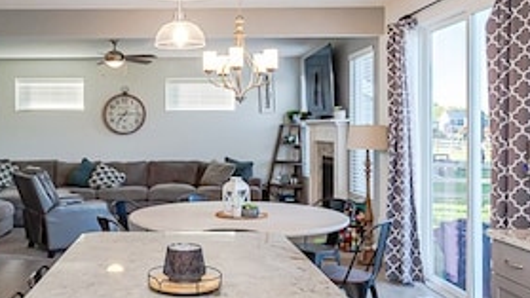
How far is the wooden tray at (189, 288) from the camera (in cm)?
170.6
